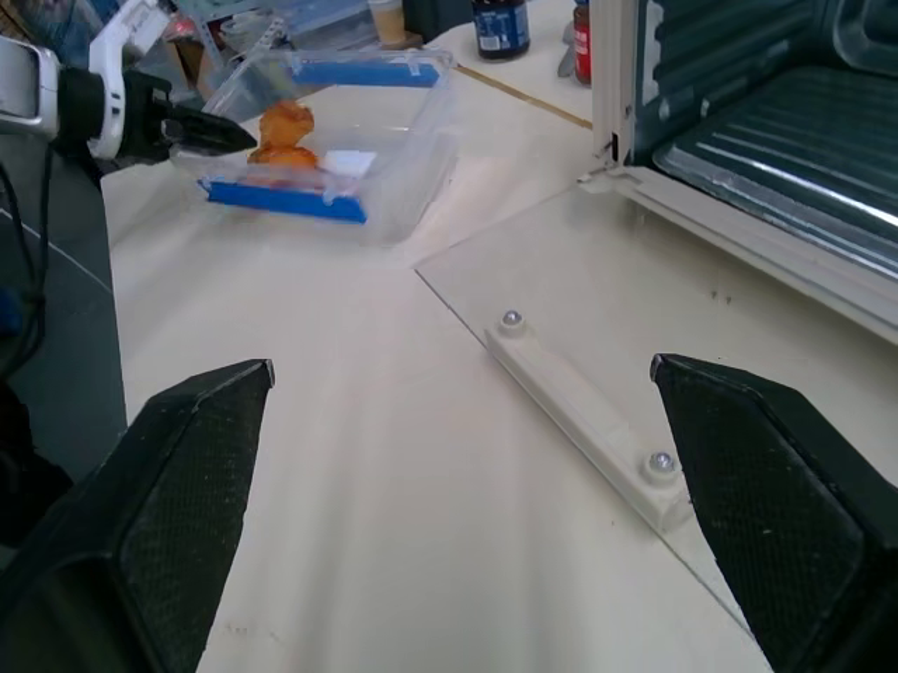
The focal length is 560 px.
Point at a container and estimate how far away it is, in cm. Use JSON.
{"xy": [512, 35], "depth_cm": 57.5}
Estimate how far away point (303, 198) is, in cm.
41.0
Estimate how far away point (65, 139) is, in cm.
38.2
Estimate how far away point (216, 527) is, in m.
0.08
